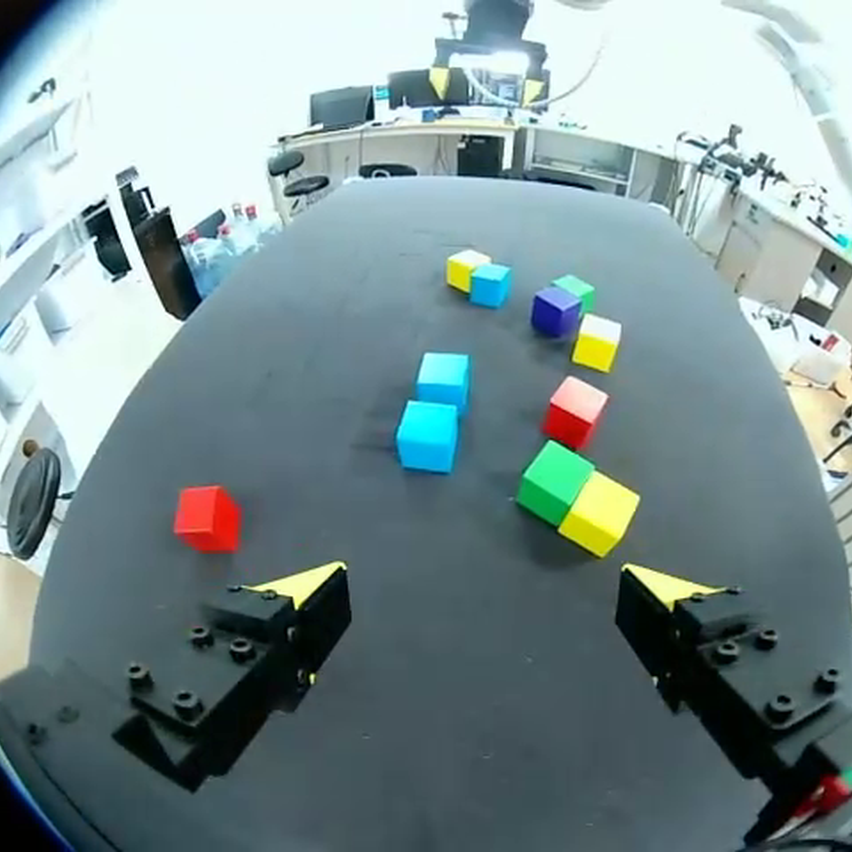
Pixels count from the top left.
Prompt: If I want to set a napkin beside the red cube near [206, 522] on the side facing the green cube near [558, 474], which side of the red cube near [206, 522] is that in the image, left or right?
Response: right

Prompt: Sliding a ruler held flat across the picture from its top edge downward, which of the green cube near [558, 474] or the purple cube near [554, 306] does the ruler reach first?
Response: the purple cube

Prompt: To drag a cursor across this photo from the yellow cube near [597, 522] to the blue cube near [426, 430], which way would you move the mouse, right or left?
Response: left

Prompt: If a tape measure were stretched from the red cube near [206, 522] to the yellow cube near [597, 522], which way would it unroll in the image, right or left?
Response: right

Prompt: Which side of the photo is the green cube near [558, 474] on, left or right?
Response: right

